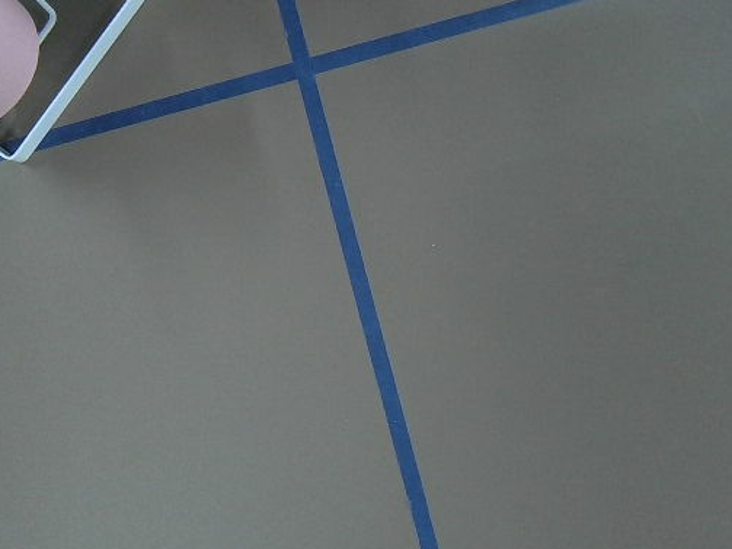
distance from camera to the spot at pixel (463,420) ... 38.7 centimeters.
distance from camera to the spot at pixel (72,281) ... 38.0 centimeters.
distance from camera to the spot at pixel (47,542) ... 38.6 centimeters.
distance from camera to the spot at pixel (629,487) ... 39.0 centimeters.
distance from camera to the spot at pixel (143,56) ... 37.6 centimeters.
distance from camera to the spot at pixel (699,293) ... 38.6 centimeters.
